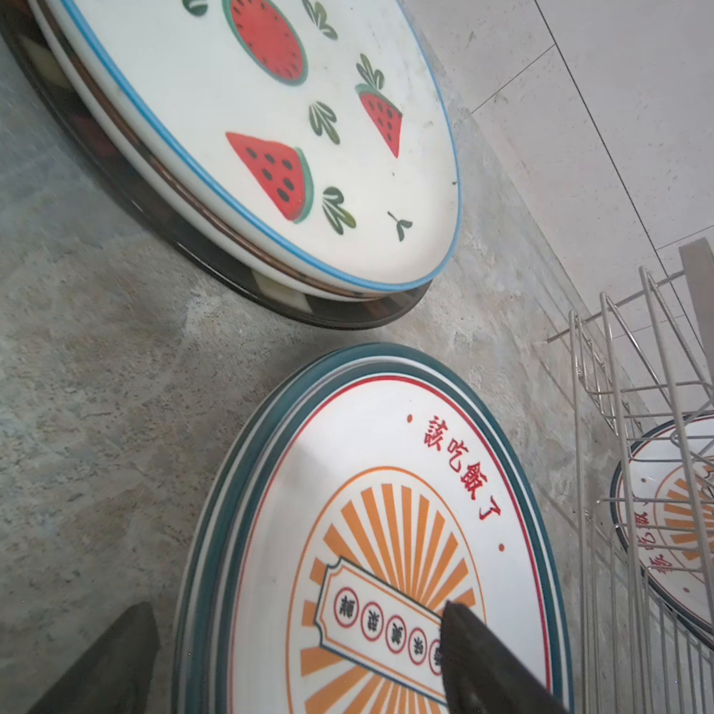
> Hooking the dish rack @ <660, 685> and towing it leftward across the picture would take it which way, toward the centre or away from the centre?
toward the centre
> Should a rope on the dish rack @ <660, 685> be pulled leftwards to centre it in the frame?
yes
